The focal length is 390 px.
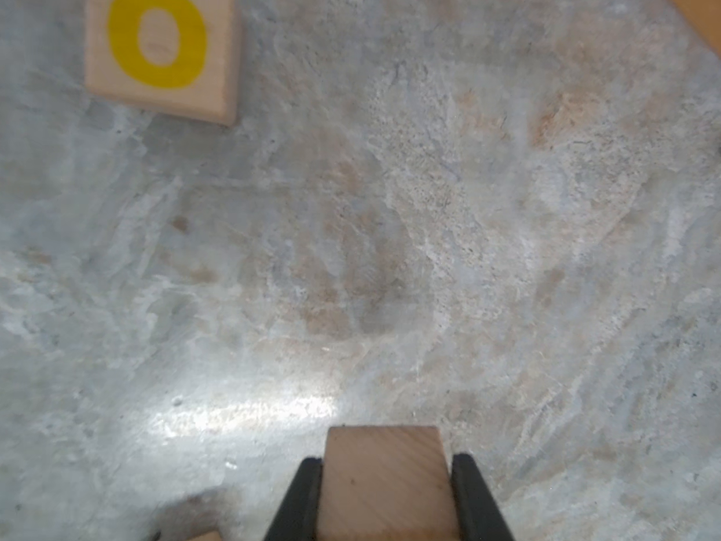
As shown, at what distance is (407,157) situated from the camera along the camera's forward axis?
0.138 metres

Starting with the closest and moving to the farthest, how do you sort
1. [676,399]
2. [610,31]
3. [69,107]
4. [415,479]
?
[415,479], [69,107], [610,31], [676,399]

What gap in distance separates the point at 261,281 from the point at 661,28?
0.182m

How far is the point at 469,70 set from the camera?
0.134 m

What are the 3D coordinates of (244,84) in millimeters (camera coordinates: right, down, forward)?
(-36, -54, 121)

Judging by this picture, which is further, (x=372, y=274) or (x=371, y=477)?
(x=372, y=274)

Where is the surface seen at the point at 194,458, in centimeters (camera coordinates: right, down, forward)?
(-6.0, 6.4, 15.0)

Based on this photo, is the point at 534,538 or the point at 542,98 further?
the point at 534,538

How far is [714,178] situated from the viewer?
16.9 centimetres

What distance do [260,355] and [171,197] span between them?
0.193 feet

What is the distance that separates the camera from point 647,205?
0.165m

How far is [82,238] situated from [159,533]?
106 millimetres

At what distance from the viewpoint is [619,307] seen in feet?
0.578

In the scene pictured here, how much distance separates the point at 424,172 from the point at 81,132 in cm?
10.7

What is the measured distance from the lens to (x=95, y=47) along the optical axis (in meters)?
0.088

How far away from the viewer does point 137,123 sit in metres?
0.119

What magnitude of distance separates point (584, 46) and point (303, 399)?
16.7cm

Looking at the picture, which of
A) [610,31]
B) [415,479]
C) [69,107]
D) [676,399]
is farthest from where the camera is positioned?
[676,399]

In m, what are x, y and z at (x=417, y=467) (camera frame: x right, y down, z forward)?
(0.013, 0.042, 0.090)

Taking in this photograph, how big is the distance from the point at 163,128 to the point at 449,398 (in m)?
0.143

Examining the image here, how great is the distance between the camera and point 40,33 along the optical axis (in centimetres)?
10.9

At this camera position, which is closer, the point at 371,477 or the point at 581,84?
the point at 371,477

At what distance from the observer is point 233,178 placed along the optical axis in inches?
5.03
